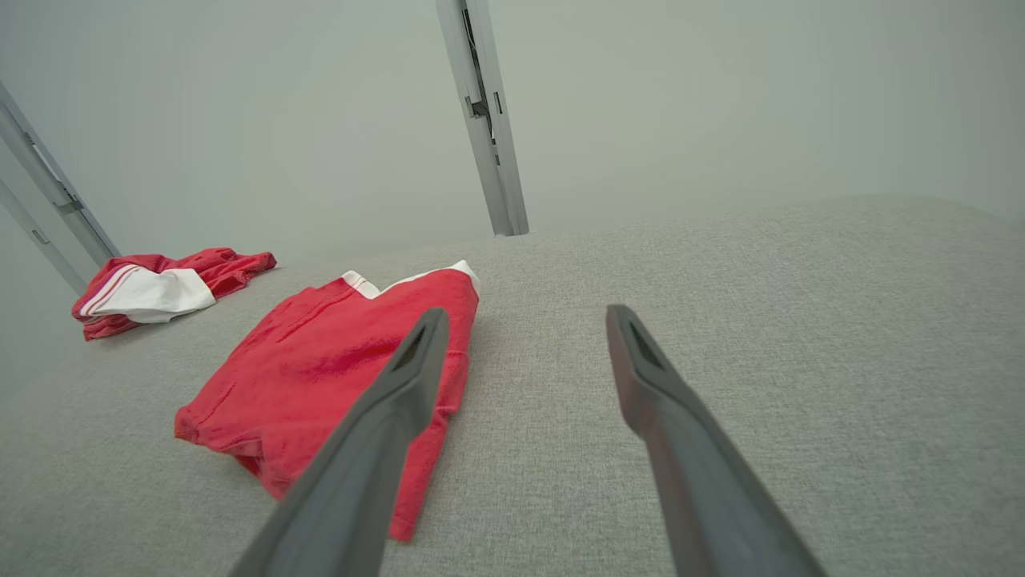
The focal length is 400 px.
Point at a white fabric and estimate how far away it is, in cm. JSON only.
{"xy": [144, 295], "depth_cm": 43.1}
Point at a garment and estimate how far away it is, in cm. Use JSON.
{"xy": [275, 399], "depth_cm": 23.0}
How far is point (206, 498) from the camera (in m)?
0.230
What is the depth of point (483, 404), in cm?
24.4
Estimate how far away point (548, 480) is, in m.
0.197
